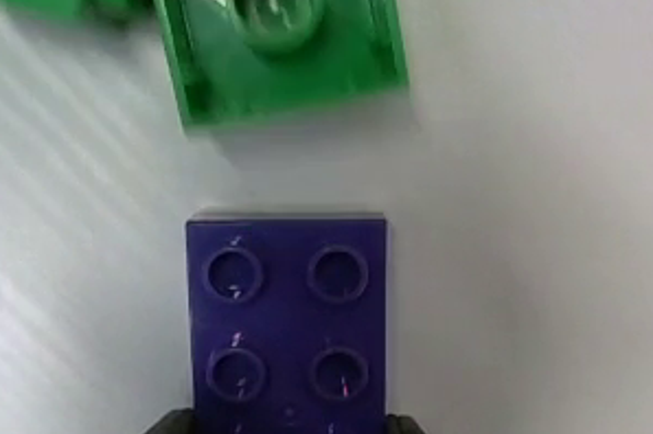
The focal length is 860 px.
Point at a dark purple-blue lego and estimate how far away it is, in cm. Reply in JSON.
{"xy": [288, 292], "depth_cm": 13.4}
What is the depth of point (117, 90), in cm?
13.6
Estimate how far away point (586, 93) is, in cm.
13.8
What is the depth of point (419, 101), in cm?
13.8
